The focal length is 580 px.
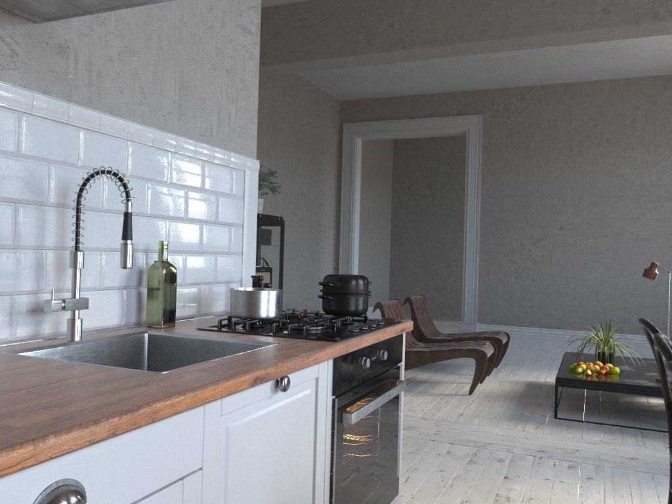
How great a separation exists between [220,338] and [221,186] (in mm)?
834

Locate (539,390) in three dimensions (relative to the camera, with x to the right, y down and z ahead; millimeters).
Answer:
(1539, 1190, 5006)

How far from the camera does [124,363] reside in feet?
5.53

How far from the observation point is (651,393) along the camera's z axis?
152 inches

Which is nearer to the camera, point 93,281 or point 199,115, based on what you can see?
point 93,281

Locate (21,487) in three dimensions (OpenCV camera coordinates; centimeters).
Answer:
(-44, 31, 76)

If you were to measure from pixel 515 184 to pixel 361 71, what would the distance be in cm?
236

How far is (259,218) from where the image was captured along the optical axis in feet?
17.0

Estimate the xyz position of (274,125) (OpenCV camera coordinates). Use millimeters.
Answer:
(-981, -1440, 6594)

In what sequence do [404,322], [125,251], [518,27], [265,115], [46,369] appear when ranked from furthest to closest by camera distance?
[265,115] > [518,27] > [404,322] > [125,251] > [46,369]

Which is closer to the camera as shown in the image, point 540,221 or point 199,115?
point 199,115

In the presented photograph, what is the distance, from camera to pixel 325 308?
6.86 feet

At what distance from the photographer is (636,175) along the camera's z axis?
267 inches

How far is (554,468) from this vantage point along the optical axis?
3104 mm

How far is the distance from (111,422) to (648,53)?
6.59 metres

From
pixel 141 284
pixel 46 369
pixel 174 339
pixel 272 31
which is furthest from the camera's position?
pixel 272 31

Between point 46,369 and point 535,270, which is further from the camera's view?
point 535,270

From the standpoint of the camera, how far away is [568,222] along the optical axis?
706 cm

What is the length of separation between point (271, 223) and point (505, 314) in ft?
11.3

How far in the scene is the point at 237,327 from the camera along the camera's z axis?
6.31ft

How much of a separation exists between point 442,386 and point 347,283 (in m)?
3.26

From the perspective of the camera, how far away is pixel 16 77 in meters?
1.54

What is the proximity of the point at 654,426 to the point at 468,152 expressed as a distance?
14.3 ft
